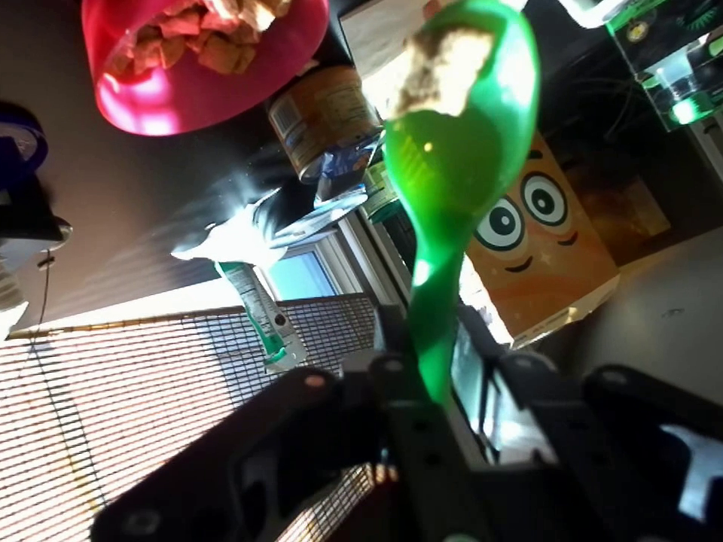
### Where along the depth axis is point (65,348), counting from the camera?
about 139.1 centimeters

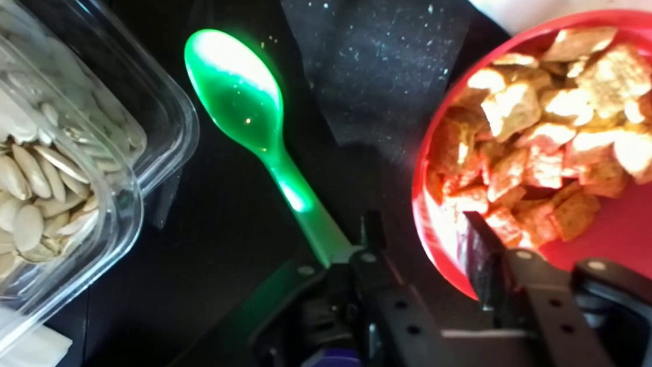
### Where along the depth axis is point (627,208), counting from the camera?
about 18.3 centimeters

